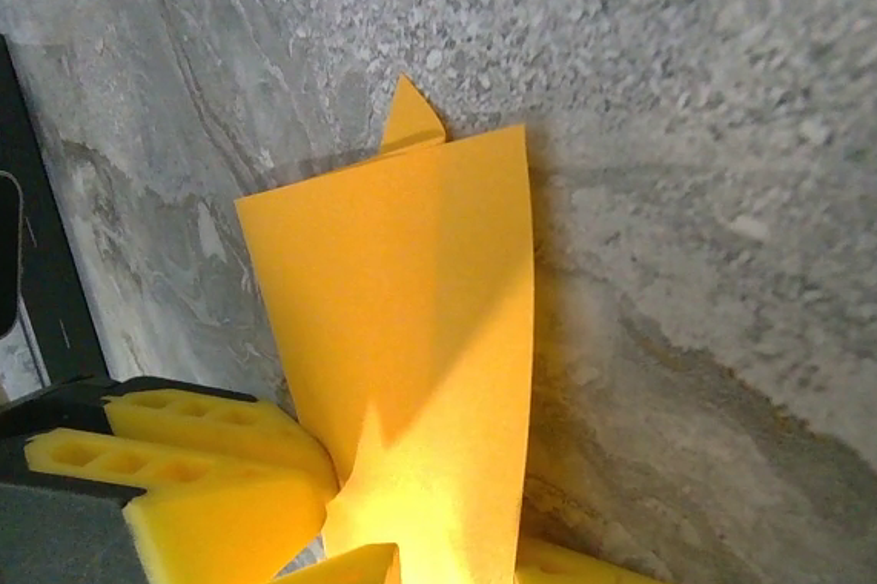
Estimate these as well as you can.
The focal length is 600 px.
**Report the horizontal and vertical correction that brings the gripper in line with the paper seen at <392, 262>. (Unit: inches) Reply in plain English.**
The gripper is lined up with the paper seen at <392, 262> once it moves 0.4 in to the left and 1.6 in up.

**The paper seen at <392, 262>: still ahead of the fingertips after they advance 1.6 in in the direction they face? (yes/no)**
No

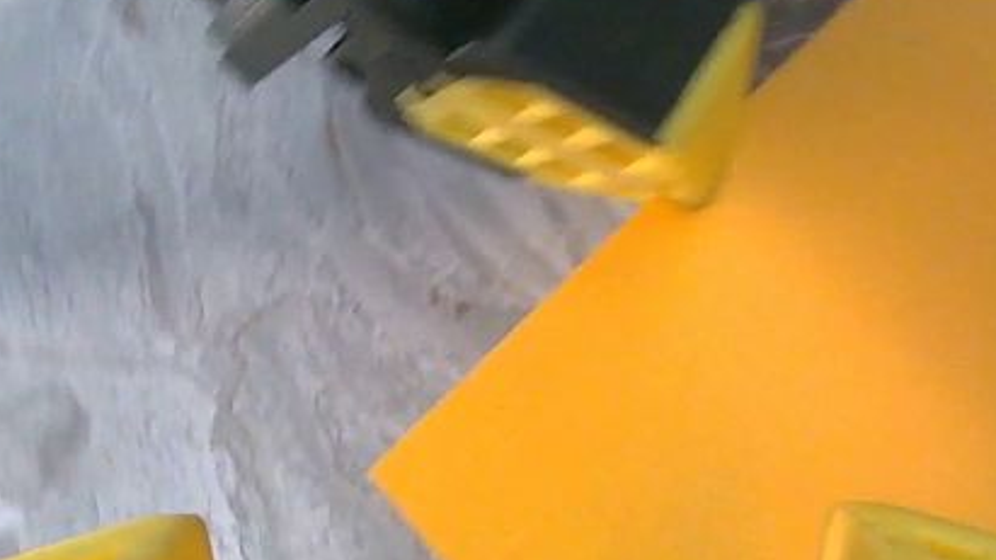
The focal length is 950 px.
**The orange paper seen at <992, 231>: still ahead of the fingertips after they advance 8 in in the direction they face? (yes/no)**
No

